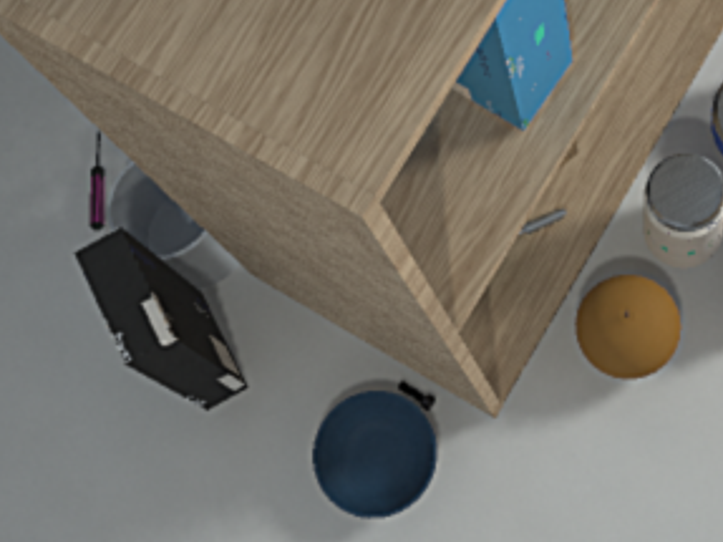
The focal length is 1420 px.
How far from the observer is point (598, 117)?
44.56 inches

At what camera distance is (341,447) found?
110.7 cm

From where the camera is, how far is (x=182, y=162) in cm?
76.3

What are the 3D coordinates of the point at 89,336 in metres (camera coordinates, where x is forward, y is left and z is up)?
(1.179, 0.222, -0.053)

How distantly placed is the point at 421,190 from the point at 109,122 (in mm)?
197

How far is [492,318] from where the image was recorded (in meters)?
1.107

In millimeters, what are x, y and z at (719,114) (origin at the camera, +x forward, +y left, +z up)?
(1088, -277, 121)

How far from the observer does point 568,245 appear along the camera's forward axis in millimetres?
1110

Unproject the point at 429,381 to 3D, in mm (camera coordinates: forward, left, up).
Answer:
(1115, -53, -86)

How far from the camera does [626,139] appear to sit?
3.683 feet

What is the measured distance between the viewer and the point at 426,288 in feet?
2.416

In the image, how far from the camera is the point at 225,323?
3.804ft

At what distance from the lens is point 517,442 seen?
3.574 ft
